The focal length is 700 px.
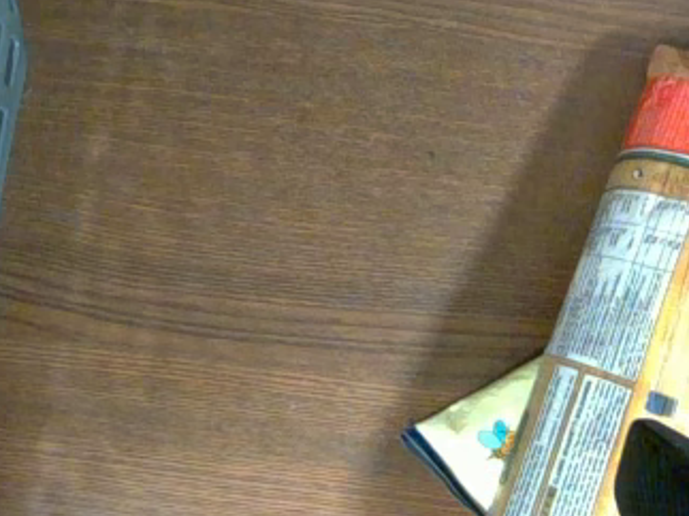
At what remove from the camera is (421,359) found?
1.143 feet

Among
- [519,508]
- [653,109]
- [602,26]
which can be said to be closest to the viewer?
[519,508]

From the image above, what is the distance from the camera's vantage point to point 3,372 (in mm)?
330

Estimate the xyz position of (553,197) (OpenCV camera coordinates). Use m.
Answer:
(0.103, -0.031, 0.355)

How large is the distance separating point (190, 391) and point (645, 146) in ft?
0.793

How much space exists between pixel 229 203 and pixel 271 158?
31 mm

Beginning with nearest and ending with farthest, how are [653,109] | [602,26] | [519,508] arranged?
1. [519,508]
2. [653,109]
3. [602,26]

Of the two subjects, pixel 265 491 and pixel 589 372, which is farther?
pixel 265 491

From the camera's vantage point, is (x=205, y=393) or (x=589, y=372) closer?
(x=589, y=372)

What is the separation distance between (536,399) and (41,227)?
24.6 centimetres

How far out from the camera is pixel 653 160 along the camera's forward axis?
0.319 metres

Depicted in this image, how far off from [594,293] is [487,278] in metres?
0.055

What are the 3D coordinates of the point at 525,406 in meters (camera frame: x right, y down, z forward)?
(0.085, 0.070, 0.343)

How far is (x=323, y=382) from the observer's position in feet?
1.129

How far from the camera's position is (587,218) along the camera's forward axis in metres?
0.356

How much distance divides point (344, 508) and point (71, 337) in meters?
0.158

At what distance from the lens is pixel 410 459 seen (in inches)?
13.72

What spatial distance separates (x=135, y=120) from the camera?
33.5cm

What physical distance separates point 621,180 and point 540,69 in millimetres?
71

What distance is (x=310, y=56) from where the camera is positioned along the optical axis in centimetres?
34.3

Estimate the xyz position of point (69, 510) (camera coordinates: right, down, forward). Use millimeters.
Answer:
(-135, 124, 334)

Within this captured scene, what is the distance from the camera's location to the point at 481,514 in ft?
1.129

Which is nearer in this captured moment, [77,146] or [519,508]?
[519,508]
